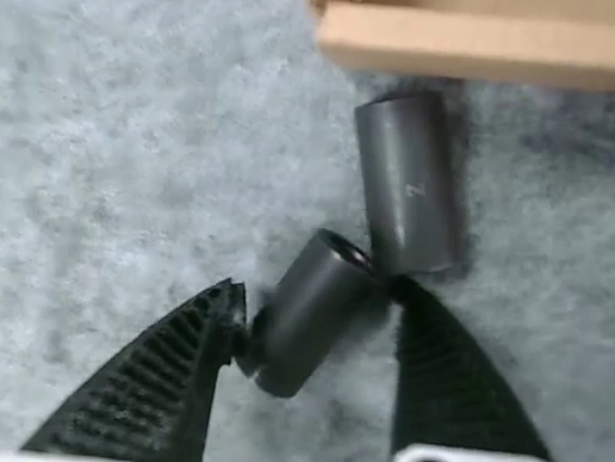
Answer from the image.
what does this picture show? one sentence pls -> A close-up of a black gripper with its fingers around one of two dark cylinders on a grey surface.
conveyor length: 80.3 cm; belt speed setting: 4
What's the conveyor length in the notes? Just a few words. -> 80.3 cm
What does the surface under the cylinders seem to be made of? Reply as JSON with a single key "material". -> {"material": "grey felt-like or carpet-like fabric"}
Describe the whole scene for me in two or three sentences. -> Two dark grey cylinders lie on a mottled grey surface, one upright in the frame and the other tilted between two black ridged gripper fingers. The tilted one has a visible hole in its upper end. Part of a tan, flat-edged object shows at the top right.
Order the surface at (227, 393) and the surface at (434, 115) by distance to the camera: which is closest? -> surface at (434, 115)
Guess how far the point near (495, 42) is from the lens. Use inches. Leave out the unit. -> 3.9
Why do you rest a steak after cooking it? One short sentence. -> Resting lets the juices redistribute so less runs out when you cut it.
